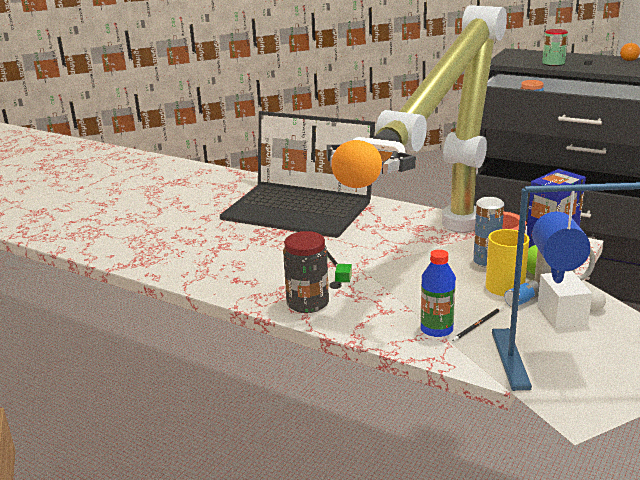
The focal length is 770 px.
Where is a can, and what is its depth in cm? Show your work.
Pixel: (486, 226)
Edges: (486, 267), (490, 197)
Size in the image = √((490 − 486)² + (267 − 197)²) = 70 px
Physical size ≈ 14.1 cm
Depth = focal length × physical size ÷ size in the image = 770 × 14.1 ÷ 70 = 155.1 cm
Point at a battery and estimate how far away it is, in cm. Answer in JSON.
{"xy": [525, 293], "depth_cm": 139.0}
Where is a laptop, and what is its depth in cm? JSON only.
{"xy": [301, 176], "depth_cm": 189.3}
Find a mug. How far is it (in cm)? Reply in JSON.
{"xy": [504, 260], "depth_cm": 140.2}
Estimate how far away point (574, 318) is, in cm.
132.7
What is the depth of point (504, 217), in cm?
164.7
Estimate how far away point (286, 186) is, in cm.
191.7
